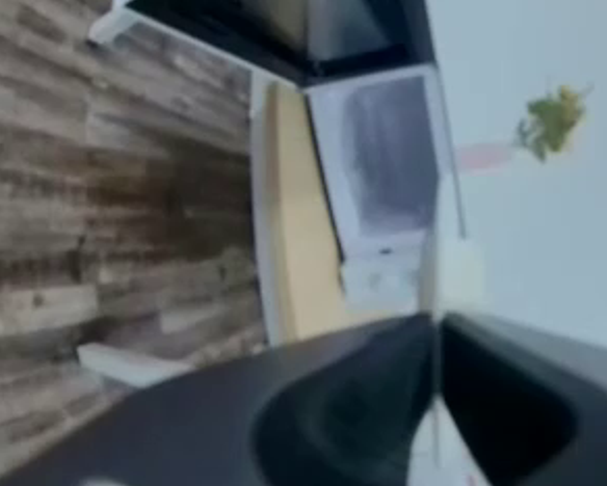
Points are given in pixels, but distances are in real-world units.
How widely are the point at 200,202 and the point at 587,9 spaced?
205.4 centimetres

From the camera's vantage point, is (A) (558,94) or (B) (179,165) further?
(B) (179,165)

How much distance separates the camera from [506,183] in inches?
44.72

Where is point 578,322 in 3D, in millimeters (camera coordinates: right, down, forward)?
(1150, 446, 1059)

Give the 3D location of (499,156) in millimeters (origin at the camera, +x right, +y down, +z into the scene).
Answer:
(382, -161, 520)

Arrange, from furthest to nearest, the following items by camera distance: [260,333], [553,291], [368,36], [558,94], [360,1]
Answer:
[260,333] → [553,291] → [558,94] → [368,36] → [360,1]

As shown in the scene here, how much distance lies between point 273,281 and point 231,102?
121.3 cm

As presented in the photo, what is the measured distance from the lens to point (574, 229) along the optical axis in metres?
1.022

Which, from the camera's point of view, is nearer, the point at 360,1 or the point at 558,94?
the point at 360,1

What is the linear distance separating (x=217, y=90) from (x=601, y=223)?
6.024ft

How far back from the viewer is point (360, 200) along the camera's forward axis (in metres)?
0.602

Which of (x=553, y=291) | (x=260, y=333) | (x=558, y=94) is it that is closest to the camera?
(x=558, y=94)

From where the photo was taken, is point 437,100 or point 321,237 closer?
point 437,100

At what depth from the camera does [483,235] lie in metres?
1.215

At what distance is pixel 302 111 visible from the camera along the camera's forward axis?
525 millimetres

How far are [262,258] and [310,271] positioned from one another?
0.253ft

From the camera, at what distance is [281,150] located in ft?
1.546

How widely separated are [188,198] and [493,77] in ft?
4.643

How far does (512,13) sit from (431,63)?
1.285 metres

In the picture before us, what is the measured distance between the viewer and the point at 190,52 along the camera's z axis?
1.192 metres

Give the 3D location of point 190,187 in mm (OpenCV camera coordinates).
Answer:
(-439, -194, 1260)

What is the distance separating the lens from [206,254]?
52.44 inches

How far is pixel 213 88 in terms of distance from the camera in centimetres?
132.8
